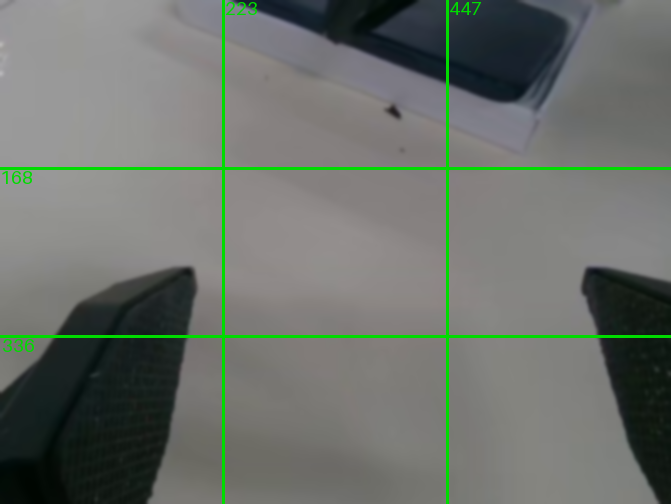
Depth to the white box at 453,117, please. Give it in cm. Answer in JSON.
{"result_cm": 23.0}
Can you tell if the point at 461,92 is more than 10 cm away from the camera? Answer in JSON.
{"result": true}
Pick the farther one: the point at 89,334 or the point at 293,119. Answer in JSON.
{"result": "point at 293,119"}
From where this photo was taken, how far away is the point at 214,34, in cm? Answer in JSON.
{"result_cm": 26.1}
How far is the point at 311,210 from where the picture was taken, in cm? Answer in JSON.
{"result_cm": 20.5}
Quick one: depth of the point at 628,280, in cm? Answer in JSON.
{"result_cm": 9.1}
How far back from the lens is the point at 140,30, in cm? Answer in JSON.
{"result_cm": 26.1}
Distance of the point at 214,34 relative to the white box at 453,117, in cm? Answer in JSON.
{"result_cm": 11.7}
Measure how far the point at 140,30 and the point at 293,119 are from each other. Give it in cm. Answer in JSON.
{"result_cm": 9.1}
